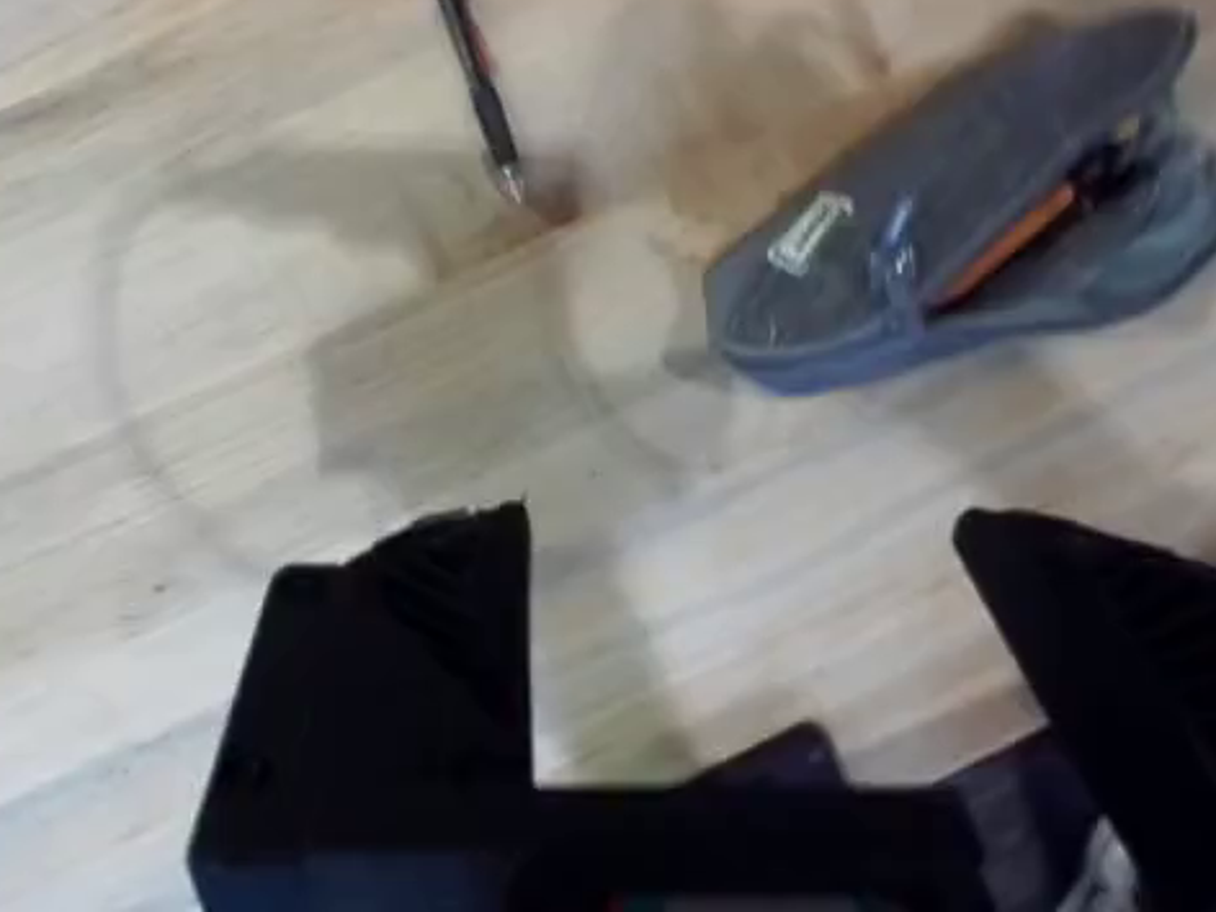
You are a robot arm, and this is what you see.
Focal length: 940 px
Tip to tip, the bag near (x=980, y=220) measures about 23 centimeters.
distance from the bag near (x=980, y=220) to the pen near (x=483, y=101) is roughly 21 centimeters
